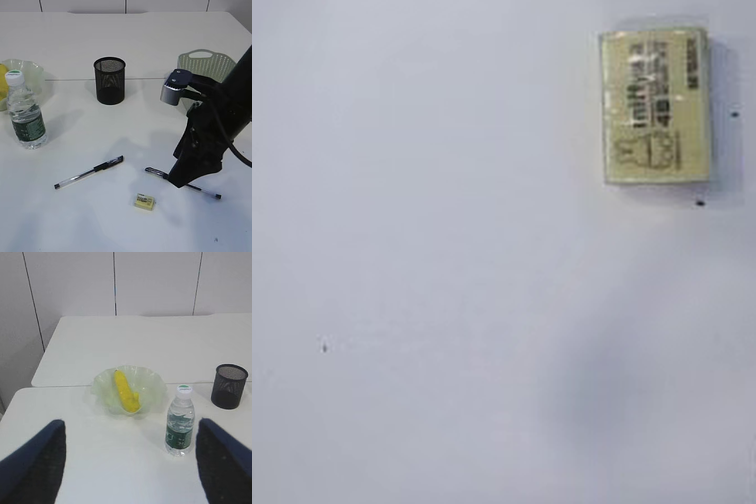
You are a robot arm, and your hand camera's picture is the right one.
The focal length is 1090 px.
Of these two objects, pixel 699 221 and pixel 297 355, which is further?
pixel 297 355

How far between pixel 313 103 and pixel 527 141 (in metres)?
0.054

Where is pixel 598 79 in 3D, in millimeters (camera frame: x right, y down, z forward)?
(21, -38, 238)

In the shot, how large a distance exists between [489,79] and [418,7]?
0.080 feet

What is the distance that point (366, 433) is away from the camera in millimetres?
257

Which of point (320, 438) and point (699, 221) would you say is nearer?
point (699, 221)

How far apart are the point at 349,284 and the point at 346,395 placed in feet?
0.084

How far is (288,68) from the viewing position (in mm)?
259

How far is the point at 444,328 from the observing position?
0.822 ft

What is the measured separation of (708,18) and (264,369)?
131 mm

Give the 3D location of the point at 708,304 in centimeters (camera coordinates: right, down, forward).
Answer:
(4.3, 1.1, 23.4)

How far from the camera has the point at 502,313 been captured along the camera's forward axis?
24.7 centimetres

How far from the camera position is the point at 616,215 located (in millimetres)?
239

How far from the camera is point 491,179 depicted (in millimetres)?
246

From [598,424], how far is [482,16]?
0.309ft

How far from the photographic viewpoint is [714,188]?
9.15 inches

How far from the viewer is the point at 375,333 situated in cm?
25.5

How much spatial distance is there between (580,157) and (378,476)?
8.7 centimetres

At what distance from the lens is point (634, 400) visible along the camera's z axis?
0.785ft

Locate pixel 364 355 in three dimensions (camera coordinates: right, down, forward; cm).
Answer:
(-3.2, 2.4, 25.7)
